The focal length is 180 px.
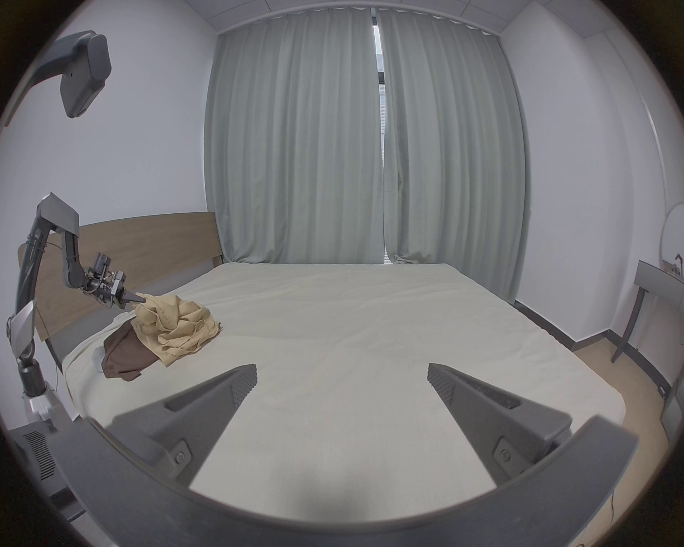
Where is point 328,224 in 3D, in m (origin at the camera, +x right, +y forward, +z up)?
(-0.102, 1.395, 0.383)

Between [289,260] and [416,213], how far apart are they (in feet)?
3.53

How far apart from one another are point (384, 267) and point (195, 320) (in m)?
1.17

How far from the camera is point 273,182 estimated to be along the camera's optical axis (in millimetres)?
1285

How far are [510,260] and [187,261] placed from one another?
2637 millimetres

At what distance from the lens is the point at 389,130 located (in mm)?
1116

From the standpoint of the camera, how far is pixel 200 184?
4.120 ft

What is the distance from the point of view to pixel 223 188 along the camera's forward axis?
1.33 m

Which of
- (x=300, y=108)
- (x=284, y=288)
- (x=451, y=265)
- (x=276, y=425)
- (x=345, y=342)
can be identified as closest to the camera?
(x=276, y=425)

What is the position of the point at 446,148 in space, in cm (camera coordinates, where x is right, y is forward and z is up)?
(80.6, 111.9, 95.4)

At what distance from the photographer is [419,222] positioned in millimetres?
1303

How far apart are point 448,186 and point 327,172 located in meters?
0.94

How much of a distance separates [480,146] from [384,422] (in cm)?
178.9

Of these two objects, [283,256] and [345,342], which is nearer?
[345,342]

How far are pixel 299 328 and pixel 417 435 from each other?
1.537 feet

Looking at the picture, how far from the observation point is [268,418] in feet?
0.98

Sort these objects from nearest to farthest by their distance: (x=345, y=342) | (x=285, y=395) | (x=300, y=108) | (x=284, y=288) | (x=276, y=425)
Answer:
(x=276, y=425)
(x=285, y=395)
(x=345, y=342)
(x=284, y=288)
(x=300, y=108)

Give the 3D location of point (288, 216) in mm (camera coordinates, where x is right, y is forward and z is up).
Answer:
(-431, 1421, 461)

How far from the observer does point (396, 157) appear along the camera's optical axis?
46.12 inches

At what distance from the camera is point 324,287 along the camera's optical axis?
3.192 feet

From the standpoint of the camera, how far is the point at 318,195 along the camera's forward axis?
130.8cm

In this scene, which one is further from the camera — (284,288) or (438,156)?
(438,156)
